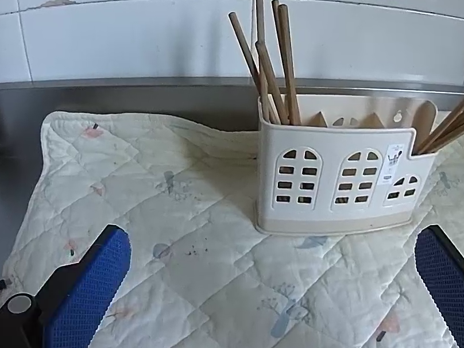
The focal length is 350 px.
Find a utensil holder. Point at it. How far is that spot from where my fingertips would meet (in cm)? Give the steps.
Where the fingertips would meet: at (272, 220), depth ≈ 13.1 cm
Utensil holder: at (347, 175), depth ≈ 34.3 cm
Ahead = object depth - fingertip depth = 34.3 - 13.1 = 21.2 cm
Right of the fingertips ≈ 7.4 cm
Down from the fingertips ≈ 1.2 cm
Distance = sqrt(ahead^2 + right^2 + down^2) = sqrt(21.2^2 + 7.4^2 + 1.2^2) = 22.5 cm
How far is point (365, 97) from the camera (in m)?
0.372
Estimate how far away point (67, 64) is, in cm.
43.0
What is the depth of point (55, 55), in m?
0.421
